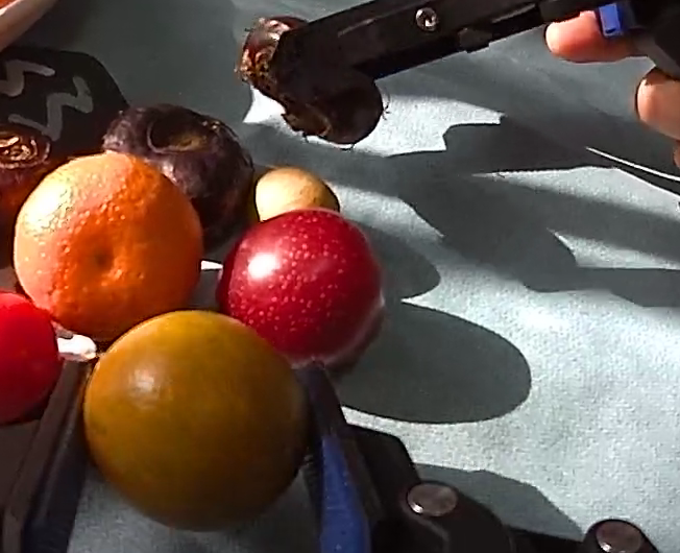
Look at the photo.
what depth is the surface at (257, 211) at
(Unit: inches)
6.9in.

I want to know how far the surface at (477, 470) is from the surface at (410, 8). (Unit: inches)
4.4in.

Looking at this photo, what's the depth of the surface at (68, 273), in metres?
0.130m.

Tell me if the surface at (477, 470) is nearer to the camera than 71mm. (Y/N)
N.

